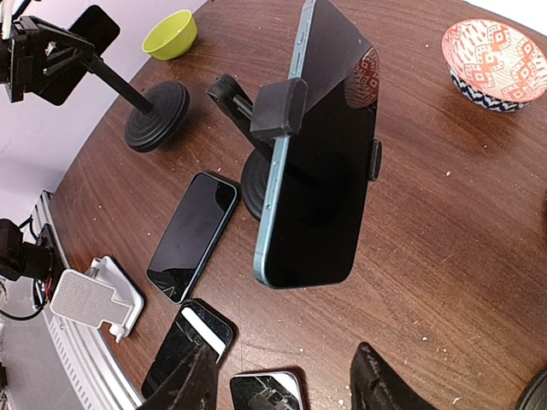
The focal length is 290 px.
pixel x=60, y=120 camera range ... 19 inches.
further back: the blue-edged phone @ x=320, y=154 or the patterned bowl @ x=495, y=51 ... The patterned bowl.
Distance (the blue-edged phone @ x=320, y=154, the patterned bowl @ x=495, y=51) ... 11 inches.
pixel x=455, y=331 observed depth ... 8 inches.
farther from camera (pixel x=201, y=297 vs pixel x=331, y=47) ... Pixel x=201, y=297.
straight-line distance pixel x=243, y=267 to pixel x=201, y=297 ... 2 inches.
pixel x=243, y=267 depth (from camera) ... 11 inches.
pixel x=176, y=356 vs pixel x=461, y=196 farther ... Pixel x=176, y=356.
